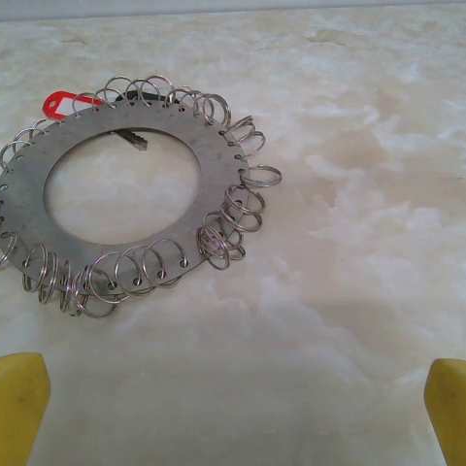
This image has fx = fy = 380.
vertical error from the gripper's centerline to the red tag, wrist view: Up: 3.7 cm.
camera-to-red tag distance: 26.5 cm.
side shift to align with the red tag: Left: 12.3 cm.
